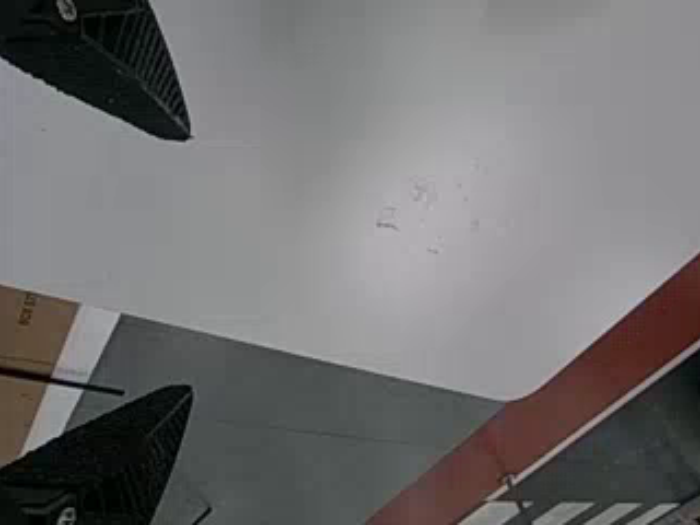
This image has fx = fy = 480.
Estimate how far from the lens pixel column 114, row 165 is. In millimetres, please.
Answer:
259
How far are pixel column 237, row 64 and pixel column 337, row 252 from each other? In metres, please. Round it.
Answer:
0.14
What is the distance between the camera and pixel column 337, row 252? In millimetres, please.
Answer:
334
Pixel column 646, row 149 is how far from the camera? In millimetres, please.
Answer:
338
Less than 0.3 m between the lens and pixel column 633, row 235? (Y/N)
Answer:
N
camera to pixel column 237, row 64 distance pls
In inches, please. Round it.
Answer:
9
